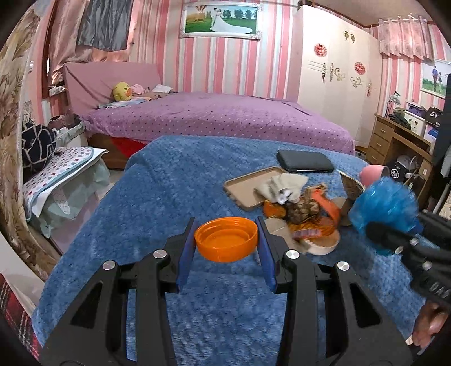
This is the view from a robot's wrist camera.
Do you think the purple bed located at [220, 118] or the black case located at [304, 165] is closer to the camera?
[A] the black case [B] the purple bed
[A]
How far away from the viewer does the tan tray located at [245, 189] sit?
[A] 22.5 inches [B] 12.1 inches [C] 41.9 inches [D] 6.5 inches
[B]
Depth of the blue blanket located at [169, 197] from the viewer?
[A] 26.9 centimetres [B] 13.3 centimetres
[A]
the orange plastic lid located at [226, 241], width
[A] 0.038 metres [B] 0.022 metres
[A]
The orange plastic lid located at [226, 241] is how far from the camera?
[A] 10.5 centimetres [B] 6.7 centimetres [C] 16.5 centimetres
[A]
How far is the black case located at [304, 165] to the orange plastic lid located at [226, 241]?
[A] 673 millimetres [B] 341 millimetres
[B]
